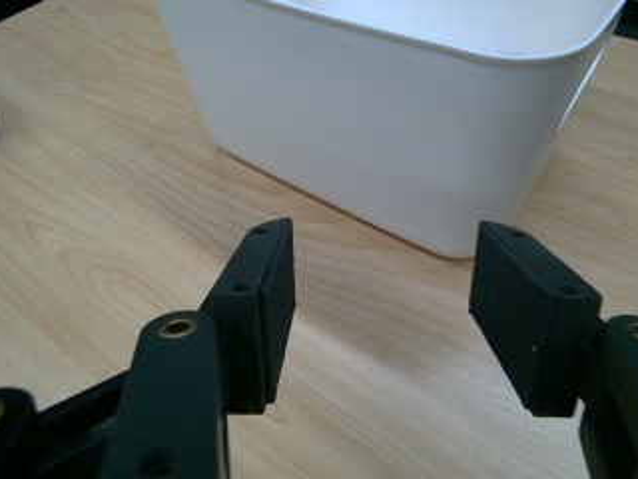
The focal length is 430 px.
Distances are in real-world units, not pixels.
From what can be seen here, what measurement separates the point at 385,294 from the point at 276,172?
121 mm

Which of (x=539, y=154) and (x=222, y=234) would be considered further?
(x=222, y=234)

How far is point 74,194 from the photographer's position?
351mm

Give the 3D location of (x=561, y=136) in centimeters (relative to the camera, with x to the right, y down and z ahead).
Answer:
(19.3, -8.2, 33.2)

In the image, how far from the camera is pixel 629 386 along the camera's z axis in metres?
0.06

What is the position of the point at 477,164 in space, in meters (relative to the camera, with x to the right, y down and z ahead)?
(0.075, -0.035, 0.199)

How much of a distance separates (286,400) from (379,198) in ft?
0.42

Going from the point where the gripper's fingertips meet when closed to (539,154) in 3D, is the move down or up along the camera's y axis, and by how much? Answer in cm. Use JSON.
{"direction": "up", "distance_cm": 4.8}

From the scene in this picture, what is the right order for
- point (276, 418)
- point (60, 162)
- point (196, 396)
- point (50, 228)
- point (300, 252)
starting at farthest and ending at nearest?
point (60, 162)
point (50, 228)
point (300, 252)
point (276, 418)
point (196, 396)

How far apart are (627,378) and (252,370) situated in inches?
2.30

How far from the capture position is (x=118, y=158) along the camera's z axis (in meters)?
0.37

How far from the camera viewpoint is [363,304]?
0.27 meters

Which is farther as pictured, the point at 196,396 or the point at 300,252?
the point at 300,252

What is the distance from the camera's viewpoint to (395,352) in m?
0.25

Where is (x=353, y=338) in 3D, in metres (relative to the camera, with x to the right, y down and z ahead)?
(0.021, 0.058, 0.254)

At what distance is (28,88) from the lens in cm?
44.6

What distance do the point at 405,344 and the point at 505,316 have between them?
0.17m

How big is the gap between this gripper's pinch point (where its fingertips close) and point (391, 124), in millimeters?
117

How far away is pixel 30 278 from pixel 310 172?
203 millimetres

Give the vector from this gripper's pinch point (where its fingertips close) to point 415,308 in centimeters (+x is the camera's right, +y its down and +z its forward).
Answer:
(4.3, 3.5, 14.9)

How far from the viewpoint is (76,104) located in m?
0.42

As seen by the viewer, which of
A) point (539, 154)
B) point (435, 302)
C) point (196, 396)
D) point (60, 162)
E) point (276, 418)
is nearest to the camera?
point (196, 396)

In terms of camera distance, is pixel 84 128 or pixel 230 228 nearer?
pixel 230 228

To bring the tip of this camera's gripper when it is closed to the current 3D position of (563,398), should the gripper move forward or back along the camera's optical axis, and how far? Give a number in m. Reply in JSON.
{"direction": "back", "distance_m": 0.036}

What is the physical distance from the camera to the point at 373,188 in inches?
10.15

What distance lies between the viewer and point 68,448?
2.50 inches

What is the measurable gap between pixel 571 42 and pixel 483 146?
16.2cm
